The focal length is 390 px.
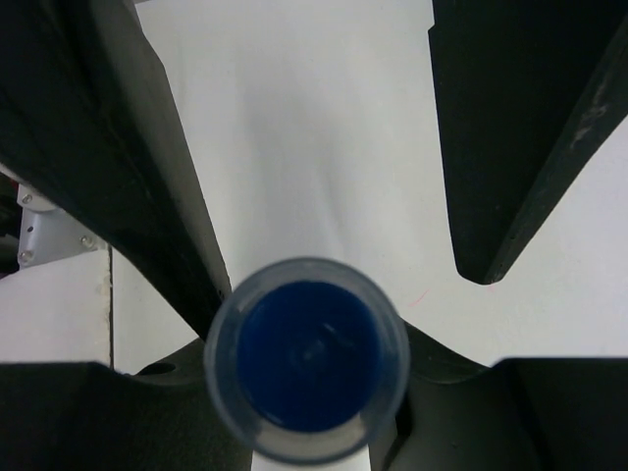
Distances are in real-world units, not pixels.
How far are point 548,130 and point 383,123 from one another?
0.35 m

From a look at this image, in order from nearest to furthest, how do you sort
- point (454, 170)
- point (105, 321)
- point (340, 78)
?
point (454, 170)
point (105, 321)
point (340, 78)

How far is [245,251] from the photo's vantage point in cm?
35.7

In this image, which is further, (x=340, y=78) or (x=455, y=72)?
(x=340, y=78)

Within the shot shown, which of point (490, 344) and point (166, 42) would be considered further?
point (166, 42)

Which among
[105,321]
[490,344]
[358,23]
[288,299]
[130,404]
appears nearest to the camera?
[130,404]

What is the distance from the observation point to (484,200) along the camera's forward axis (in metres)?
0.09

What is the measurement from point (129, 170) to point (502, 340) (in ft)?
1.05

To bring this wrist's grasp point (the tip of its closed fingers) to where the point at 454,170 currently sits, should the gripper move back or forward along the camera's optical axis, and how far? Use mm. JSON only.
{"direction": "back", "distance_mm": 55}

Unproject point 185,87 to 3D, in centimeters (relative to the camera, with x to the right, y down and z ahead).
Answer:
(-15.6, -17.7, 45.1)

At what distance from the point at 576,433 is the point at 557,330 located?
0.33 meters

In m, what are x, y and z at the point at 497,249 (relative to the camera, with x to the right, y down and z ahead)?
(0.040, 0.003, 0.085)

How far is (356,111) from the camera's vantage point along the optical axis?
16.17 inches

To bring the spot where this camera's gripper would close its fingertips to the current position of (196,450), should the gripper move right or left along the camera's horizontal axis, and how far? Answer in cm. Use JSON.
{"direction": "left", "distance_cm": 1.8}

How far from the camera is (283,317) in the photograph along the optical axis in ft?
0.23

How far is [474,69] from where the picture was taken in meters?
0.08

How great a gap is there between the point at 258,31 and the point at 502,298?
41.4 centimetres

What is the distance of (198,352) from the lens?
86mm

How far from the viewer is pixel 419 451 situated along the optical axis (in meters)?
0.07

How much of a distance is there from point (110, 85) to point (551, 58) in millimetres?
63

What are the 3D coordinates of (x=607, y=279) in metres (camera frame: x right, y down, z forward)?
(0.239, 0.034, 0.315)

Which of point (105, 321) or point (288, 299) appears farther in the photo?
point (105, 321)

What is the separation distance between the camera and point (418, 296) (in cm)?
32.5

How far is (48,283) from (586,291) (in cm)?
47.5

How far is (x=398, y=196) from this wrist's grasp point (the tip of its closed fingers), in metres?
0.24

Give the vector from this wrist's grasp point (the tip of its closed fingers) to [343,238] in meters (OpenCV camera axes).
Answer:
(0.025, -0.023, 0.204)

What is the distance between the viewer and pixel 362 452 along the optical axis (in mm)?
283
